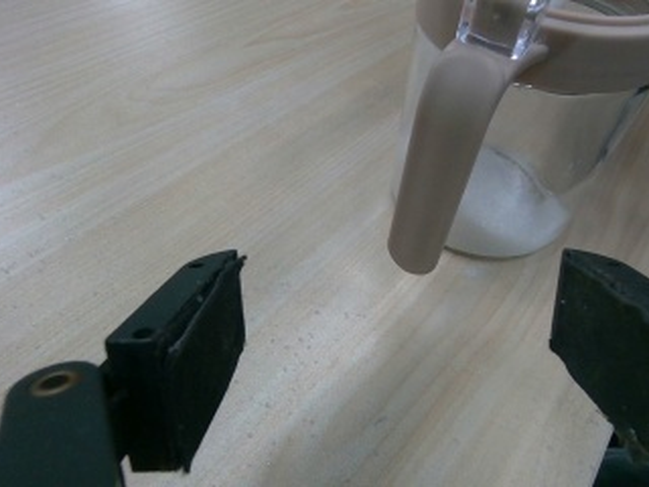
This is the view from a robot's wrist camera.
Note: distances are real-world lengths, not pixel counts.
1. Length of the straight line joining the spot at pixel (475, 358) and the spot at pixel (566, 29)?
about 4.0 inches
2. Length of the straight line joining the spot at pixel (201, 358) and the spot at pixel (445, 110)?
about 3.0 inches
3. Length of the straight line joining the spot at pixel (368, 230) and the spot at pixel (376, 51)?
about 6.1 inches
4. What's the z-distance of the spot at pixel (475, 358) from the camera?
about 5.8 inches
5. Taking the spot at pixel (445, 110) as the closer one, how much farther is the spot at pixel (368, 230)?
about 3.2 inches
6. At what distance from the camera does the spot at pixel (41, 299) appear?
about 6.3 inches
